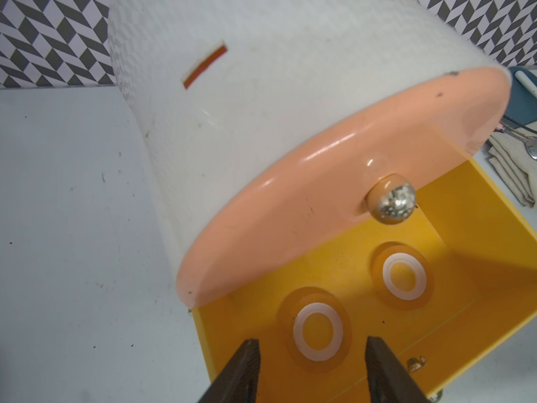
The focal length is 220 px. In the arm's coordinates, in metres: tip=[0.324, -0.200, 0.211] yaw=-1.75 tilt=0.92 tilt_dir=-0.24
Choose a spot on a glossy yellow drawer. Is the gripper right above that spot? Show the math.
Glossy yellow drawer: pixel (483, 226)
Going straight down, the gripper lands at: (285, 333)
Offset right in the image ~ 0.163 m
Offset up in the image ~ 0.075 m
Image right, in the arm's axes = (cos(yaw), sin(yaw)) = (cos(-1.75), sin(-1.75)) = (-0.178, -0.984)
Image up, in the arm's axes = (-sin(yaw), cos(yaw)) = (0.984, -0.178)
Move = offset right * image right + offset up * image up = 0.163 * (-0.178, -0.984) + 0.075 * (0.984, -0.178) = (0.045, -0.174) m
New position = tip + move = (0.324, -0.200) + (0.045, -0.174) = (0.369, -0.374) m
Length of the move = sqrt(0.045**2 + (-0.174)**2) = 0.180 m
Lined up (within 0.02 m)? 0.180 >= 0.02, so no
